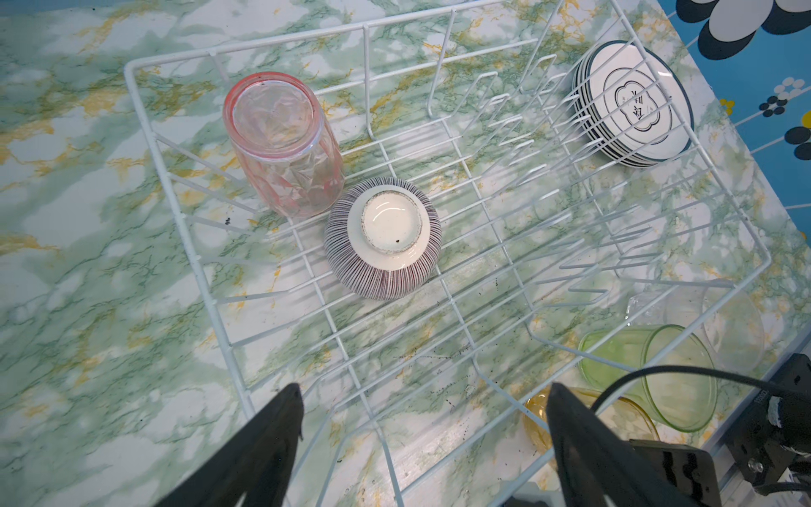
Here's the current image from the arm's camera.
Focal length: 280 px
- If I slice the image with a vertical cut through the gripper, which piece, right or left, would not contain the pink tumbler?
- Right
- Is a rightward sweep from the image centre the one that risks meeting the pink tumbler?
- No
